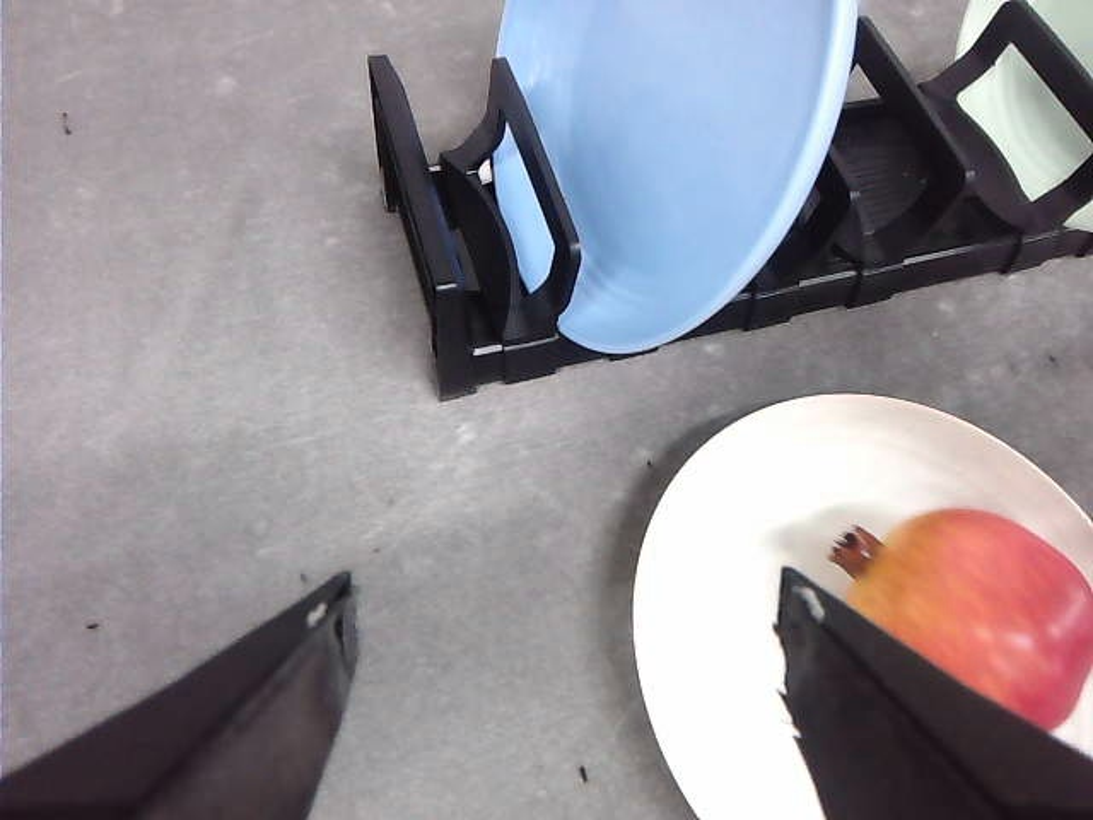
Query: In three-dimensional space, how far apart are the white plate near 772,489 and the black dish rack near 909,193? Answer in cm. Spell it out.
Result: Eighteen centimetres.
